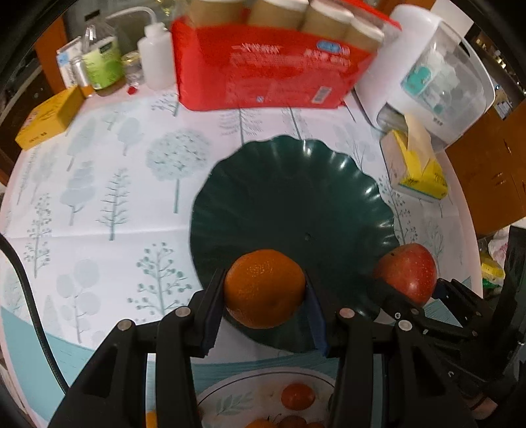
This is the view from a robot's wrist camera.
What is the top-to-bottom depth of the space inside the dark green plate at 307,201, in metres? 0.021 m
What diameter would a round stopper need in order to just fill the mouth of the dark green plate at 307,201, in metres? 0.222 m
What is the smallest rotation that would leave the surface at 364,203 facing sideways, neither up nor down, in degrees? 65°
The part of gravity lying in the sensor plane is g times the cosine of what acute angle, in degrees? 66°
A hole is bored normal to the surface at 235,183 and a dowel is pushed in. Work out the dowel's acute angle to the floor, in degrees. 62°
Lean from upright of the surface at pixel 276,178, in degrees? 80°
